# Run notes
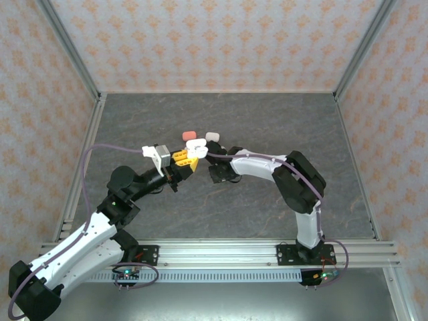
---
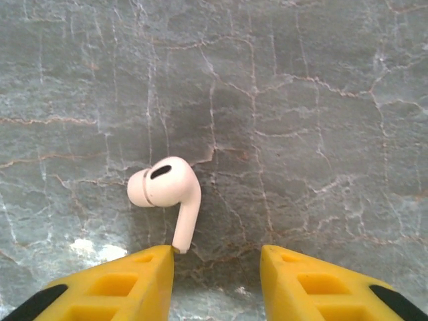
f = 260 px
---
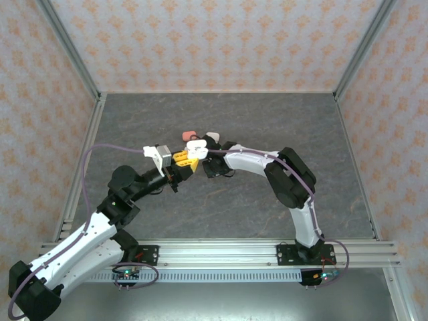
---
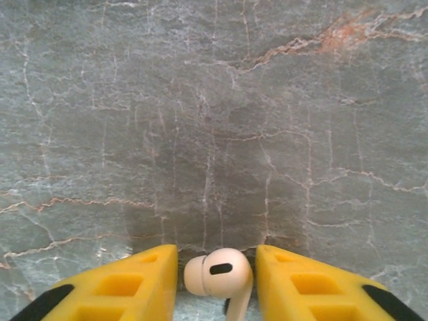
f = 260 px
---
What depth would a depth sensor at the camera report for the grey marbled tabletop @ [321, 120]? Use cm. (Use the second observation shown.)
It's about 9.0 cm away.
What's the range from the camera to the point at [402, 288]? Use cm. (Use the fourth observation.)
9.5 cm.
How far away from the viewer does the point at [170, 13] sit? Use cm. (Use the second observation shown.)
Maybe 8.6 cm.
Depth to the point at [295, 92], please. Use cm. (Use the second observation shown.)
About 8.9 cm from the camera.
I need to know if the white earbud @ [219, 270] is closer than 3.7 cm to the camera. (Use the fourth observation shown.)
no
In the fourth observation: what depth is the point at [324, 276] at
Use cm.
Its depth is about 6.8 cm.
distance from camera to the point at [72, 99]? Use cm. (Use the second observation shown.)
Roughly 8.9 cm.
